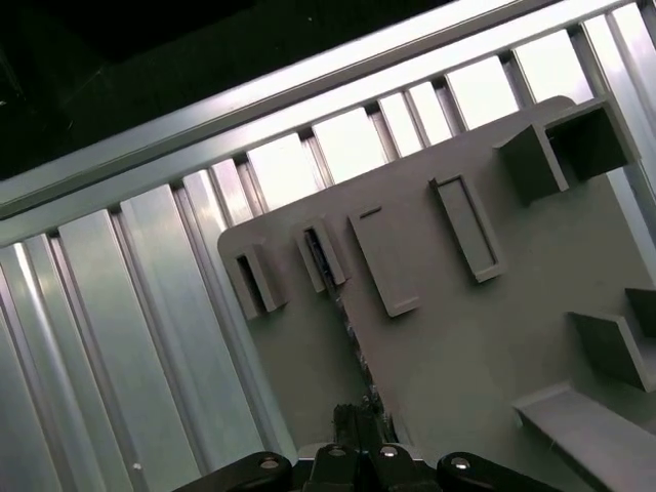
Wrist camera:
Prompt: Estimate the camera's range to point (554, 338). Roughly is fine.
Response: 21cm

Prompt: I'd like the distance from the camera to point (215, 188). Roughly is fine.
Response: 23cm

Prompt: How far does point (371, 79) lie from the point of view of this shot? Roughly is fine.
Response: 23cm

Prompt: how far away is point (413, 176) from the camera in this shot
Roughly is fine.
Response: 22cm

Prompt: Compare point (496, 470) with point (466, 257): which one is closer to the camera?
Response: point (496, 470)

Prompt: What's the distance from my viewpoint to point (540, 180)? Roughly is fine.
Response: 19cm

